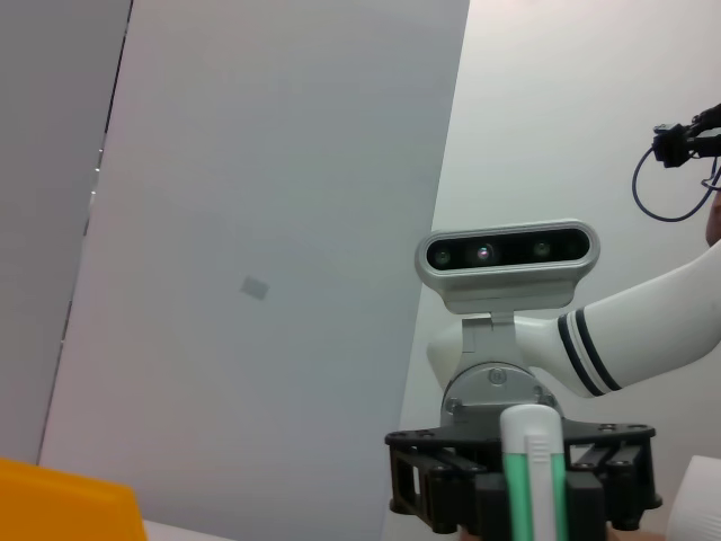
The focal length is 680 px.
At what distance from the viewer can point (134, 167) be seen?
0.796 metres

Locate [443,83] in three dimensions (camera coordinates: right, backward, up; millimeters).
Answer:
(112, -850, 235)

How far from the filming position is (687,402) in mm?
2610

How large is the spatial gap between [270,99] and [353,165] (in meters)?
0.124

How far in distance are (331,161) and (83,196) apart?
0.932 feet

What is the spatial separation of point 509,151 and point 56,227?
201.8 centimetres

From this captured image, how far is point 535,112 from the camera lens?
2449 millimetres

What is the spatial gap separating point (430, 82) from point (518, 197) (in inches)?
69.09

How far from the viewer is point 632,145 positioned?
2431 millimetres

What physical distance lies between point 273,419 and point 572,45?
6.666ft

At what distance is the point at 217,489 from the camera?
79.7 cm

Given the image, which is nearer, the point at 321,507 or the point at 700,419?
the point at 321,507

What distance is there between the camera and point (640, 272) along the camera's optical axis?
8.244ft

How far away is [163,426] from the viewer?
0.792 metres

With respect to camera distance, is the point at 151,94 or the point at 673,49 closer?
the point at 151,94

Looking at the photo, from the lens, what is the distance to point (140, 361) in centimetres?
79.1

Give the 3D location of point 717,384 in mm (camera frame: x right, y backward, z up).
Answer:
(1376, -2619, -420)

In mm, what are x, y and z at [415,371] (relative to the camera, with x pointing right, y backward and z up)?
(226, -2488, -354)

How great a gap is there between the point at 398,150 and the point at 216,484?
1.476 feet

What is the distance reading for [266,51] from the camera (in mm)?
820
